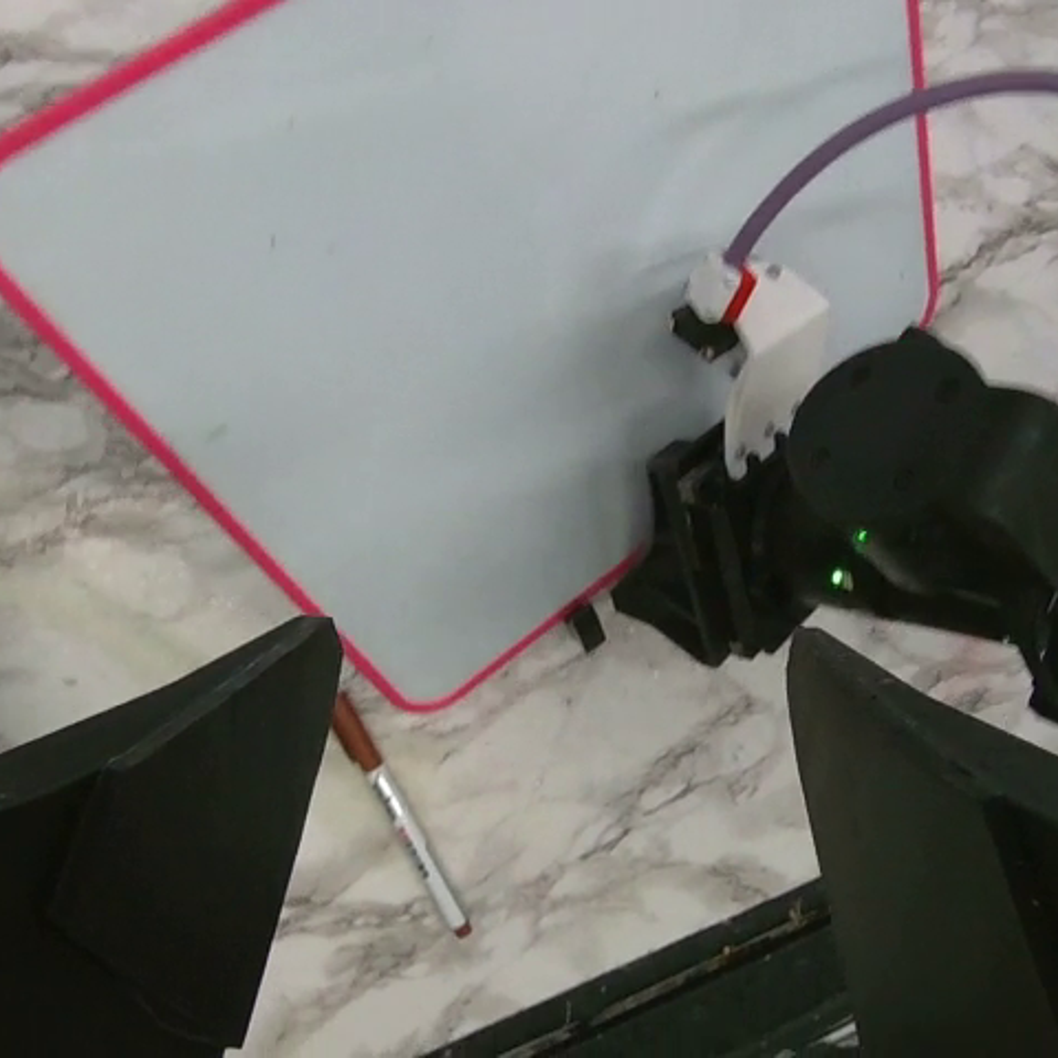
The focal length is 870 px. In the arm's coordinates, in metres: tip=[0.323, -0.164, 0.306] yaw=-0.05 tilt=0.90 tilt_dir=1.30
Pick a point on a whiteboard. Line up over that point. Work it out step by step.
Whiteboard: pixel (366, 252)
Going straight down, the gripper lands at: (431, 581)
Gap right in the image ~ -0.029 m
Gap up in the image ~ 0.117 m
Image right, in the arm's axes = (cos(yaw), sin(yaw)) = (cos(-0.05), sin(-0.05)) = (0.999, -0.050)
Image up, in the arm's axes = (-sin(yaw), cos(yaw)) = (0.050, 0.999)
Move = gap right * image right + gap up * image up = -0.029 * (0.999, -0.050) + 0.117 * (0.050, 0.999) = (-0.023, 0.118) m
Target = tip + move = (0.323, -0.164) + (-0.023, 0.118) = (0.300, -0.046) m
Length of the move = sqrt((-0.023)**2 + 0.118**2) = 0.120 m
Lined up already (within 0.02 m)? 0.120 >= 0.02, so no
